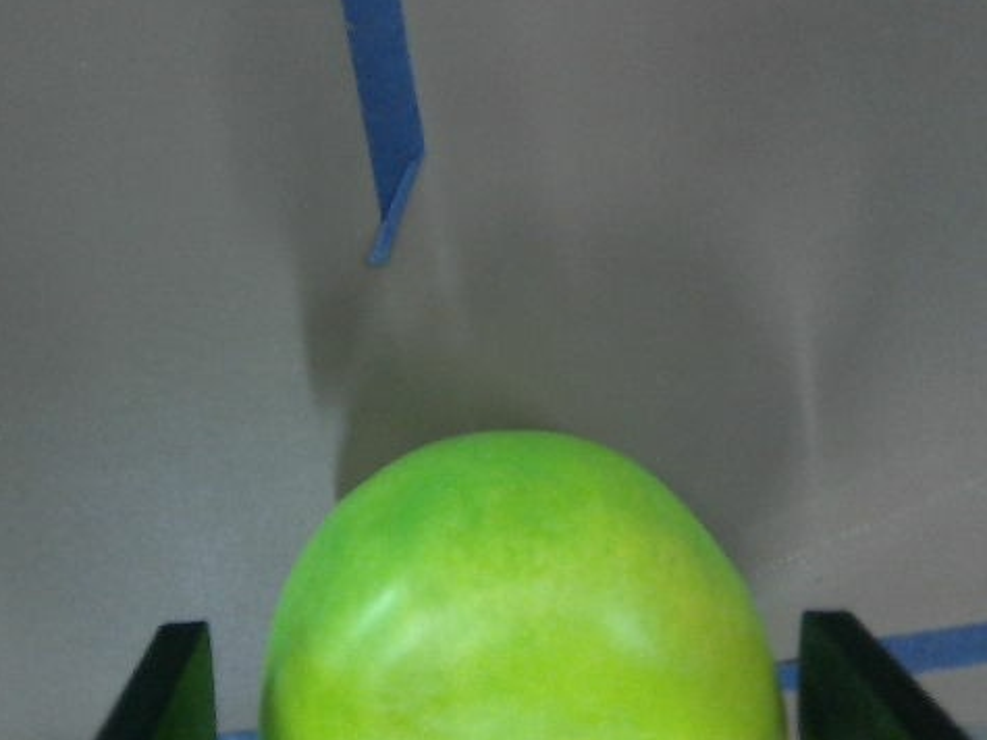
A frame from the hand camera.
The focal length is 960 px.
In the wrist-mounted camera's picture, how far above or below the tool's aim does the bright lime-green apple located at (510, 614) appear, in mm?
up by 14 millimeters
